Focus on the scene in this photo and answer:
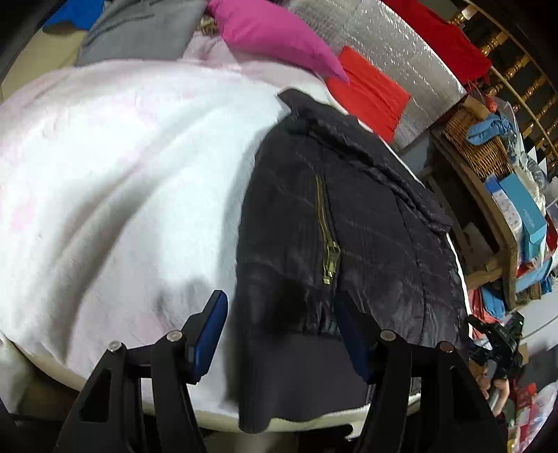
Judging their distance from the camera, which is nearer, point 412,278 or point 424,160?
point 412,278

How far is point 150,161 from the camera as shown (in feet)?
0.488

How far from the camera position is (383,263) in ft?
0.637

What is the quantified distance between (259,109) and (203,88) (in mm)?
98

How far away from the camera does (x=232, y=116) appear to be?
0.801ft

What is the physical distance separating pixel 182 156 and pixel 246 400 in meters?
0.195

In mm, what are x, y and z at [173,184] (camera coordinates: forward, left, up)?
(152, 83, 43)

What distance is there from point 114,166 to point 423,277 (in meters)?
0.374

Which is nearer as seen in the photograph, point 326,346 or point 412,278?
point 326,346

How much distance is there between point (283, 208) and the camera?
17.2 cm

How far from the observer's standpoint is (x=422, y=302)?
213mm

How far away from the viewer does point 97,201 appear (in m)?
0.110

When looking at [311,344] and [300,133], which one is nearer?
[311,344]

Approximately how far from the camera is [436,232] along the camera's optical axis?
0.393 m

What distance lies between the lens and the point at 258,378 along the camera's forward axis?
0.105m

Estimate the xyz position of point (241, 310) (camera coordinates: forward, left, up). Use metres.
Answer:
(0.130, 0.023, -0.046)

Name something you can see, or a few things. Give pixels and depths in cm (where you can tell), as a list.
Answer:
- wicker basket (476, 150)
- red cloth (369, 94): 69.4 cm
- pink pillow (275, 35)
- white fleece blanket (122, 181): 12.7 cm
- brass zipper (327, 244): 17.1 cm
- black quilted jacket (348, 226)
